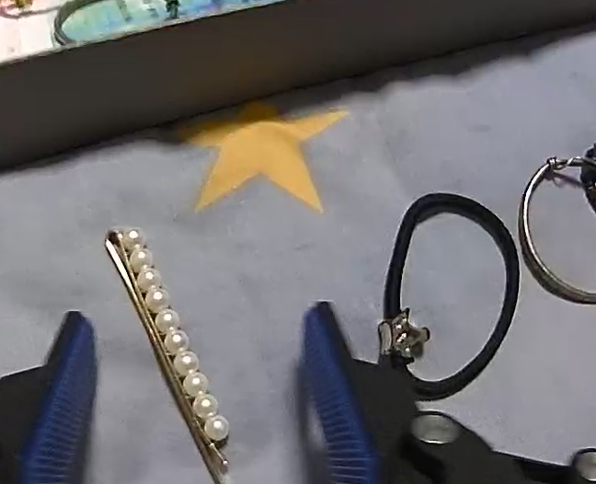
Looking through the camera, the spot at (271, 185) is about 16cm away.
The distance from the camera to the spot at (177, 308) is 14cm.
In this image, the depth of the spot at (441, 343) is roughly 15cm.
